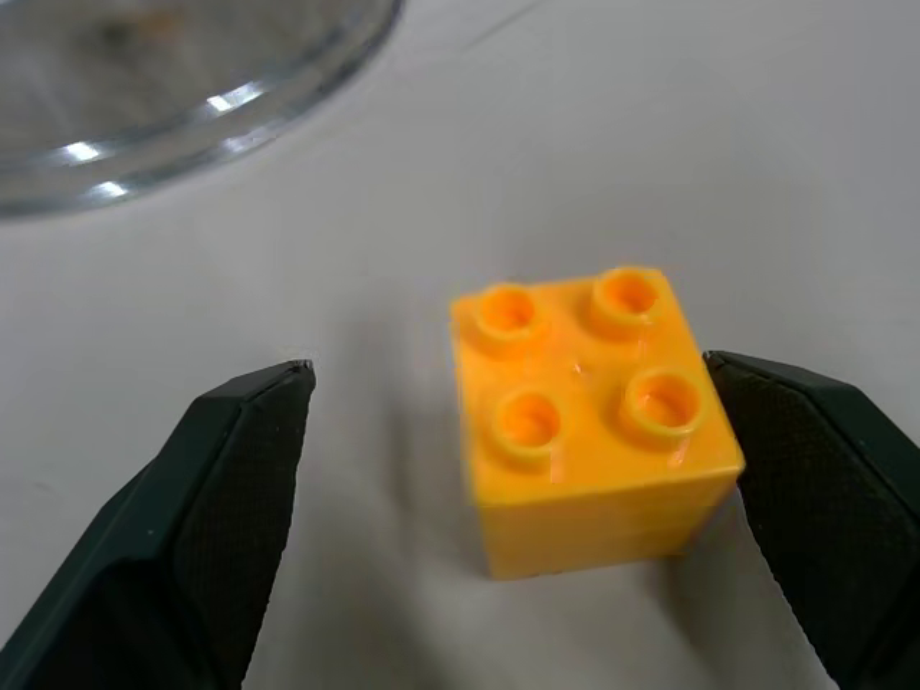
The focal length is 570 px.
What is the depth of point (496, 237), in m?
0.14
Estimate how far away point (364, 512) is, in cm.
10.3
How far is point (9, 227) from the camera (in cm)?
16.8
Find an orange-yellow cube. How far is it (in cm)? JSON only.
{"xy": [605, 453], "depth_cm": 7.2}
